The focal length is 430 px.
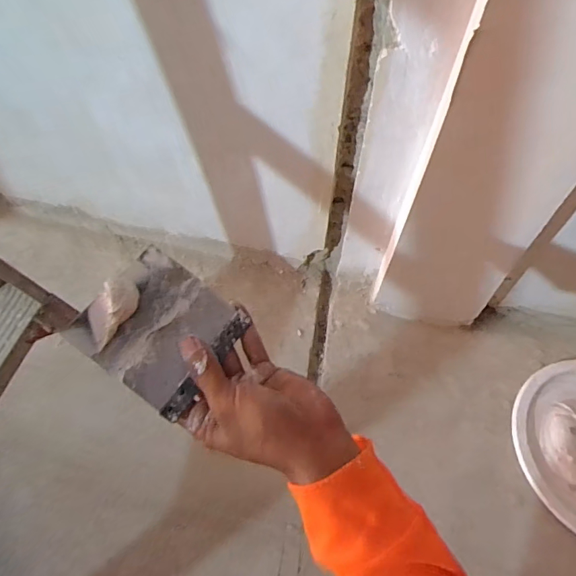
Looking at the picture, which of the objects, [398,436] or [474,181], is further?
[398,436]

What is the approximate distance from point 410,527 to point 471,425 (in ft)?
1.63

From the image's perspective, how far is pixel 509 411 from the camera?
2.388 ft

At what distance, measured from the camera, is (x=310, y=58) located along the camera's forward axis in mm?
509

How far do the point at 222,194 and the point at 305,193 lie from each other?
0.529 ft

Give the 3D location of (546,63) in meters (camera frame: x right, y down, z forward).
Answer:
(0.243, -0.211, 0.408)

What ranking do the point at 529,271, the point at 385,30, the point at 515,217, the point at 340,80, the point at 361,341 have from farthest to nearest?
the point at 361,341, the point at 529,271, the point at 515,217, the point at 340,80, the point at 385,30

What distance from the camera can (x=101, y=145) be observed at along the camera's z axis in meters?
0.78

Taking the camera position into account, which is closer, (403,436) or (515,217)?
(515,217)

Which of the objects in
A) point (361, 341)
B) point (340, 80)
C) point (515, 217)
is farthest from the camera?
point (361, 341)

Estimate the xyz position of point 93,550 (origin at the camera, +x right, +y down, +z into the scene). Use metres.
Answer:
(-0.294, 0.397, 0.657)

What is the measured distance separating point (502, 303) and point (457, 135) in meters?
0.41

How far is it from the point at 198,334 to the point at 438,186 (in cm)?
37.6

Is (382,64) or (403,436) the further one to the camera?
(403,436)

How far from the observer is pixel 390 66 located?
0.49 metres

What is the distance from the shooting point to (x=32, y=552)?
645mm

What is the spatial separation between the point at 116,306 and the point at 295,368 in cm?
50.2

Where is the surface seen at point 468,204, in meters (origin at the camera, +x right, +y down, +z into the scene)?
(0.239, -0.111, 0.577)

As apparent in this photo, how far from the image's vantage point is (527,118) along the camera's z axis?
456 millimetres

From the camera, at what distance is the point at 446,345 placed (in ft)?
2.64

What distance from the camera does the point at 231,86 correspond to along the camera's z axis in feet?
1.89

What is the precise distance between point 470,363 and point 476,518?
250 mm

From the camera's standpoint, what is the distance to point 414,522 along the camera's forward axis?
0.30 m
